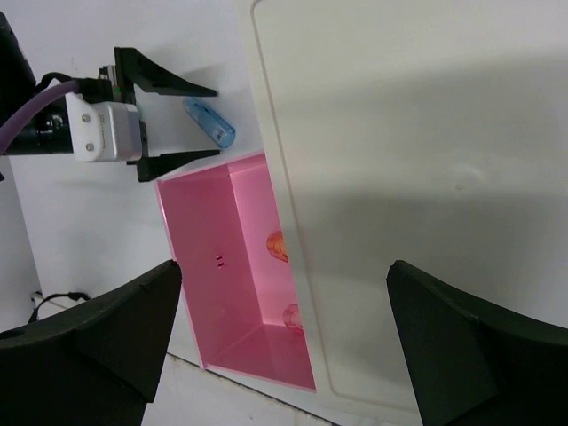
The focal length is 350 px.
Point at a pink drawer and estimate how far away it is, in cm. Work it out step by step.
Location: (219, 208)
Edges: (210, 168), (256, 375)
Span in pixels = √((256 − 210)² + (375 − 168)²) = 212 px
Physical span ≈ 16.3 cm
Distance from the camera = focal length × physical span ÷ span in pixels = 350 × 16.3 ÷ 212 = 26.9 cm
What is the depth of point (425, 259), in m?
0.152
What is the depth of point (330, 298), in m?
0.183
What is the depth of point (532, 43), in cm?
11.6
